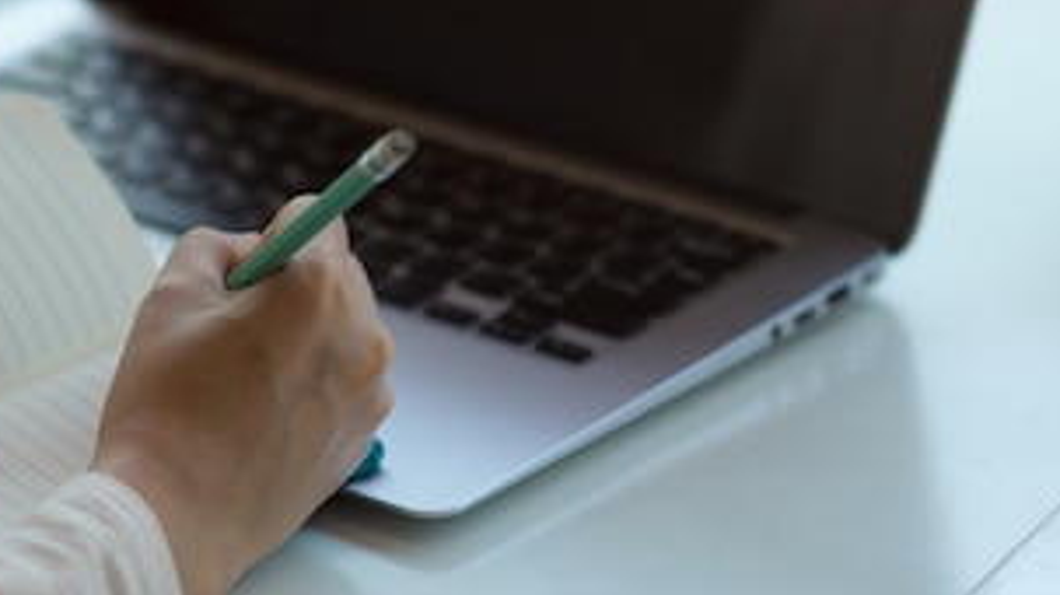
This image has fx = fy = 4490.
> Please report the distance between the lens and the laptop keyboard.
around 128.7 centimetres
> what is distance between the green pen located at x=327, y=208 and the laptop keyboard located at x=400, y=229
around 20.6 centimetres
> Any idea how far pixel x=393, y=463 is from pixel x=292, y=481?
around 5.7 centimetres
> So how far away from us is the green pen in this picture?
around 108.3 centimetres
